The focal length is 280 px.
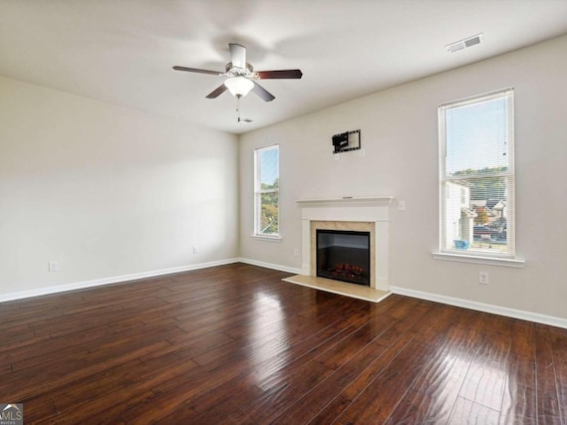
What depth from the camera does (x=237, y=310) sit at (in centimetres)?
317

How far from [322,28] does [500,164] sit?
93.5 inches

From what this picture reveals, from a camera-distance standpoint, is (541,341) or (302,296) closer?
(541,341)

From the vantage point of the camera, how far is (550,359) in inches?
83.7

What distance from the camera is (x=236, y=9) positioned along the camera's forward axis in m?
2.25

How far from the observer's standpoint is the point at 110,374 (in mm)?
1911

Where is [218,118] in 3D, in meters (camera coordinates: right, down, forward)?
(-1.19, -1.71, 5.02)

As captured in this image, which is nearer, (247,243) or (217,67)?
(217,67)

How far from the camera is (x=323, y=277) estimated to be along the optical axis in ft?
15.1

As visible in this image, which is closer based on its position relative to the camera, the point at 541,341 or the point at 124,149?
the point at 541,341

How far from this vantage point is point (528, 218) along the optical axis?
113 inches

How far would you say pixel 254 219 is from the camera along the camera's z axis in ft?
19.3

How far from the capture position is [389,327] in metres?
2.70

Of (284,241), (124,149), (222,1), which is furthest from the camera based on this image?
(284,241)

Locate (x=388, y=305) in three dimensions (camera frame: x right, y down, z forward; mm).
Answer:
(1254, 1116, 3340)

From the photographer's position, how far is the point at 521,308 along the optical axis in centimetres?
290

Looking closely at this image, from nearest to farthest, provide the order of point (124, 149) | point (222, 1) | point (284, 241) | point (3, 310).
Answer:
point (222, 1)
point (3, 310)
point (124, 149)
point (284, 241)

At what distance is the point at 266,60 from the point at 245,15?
0.76 m

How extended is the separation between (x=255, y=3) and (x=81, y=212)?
3683 mm

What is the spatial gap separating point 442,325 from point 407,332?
446mm

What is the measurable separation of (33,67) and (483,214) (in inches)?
214

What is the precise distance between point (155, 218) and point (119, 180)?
849 mm

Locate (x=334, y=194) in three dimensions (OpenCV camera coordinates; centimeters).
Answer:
(82, -29, 450)
